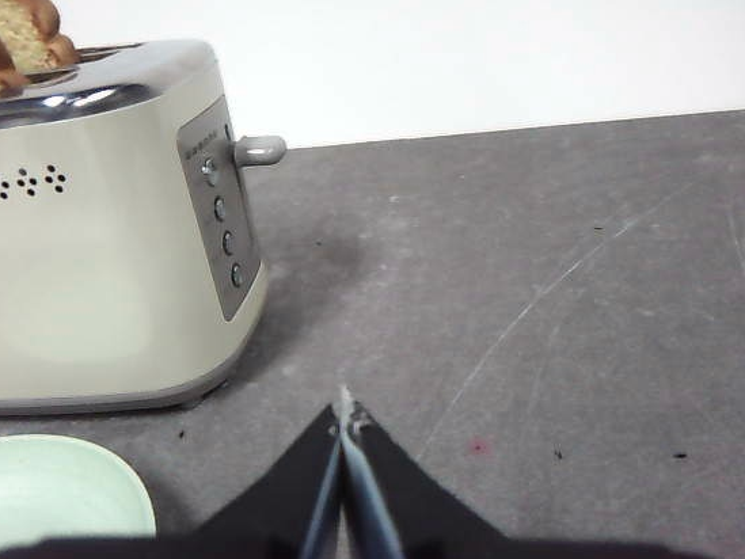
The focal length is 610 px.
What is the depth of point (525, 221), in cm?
51.8
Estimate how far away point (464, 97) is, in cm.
72.5
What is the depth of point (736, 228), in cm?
46.2
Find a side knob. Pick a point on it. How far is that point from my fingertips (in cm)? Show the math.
Where the fingertips would meet: at (344, 418), depth ≈ 13.4 cm
Side knob: at (259, 148), depth ≈ 35.7 cm
Forward = object depth - fingertip depth = 35.7 - 13.4 = 22.3 cm
Right of the fingertips ≈ -4.9 cm
Down from the fingertips ≈ -11.5 cm
Total distance = sqrt(forward^2 + right^2 + down^2) = sqrt(22.3^2 + (-4.9)^2 + (-11.5)^2) = 25.6 cm
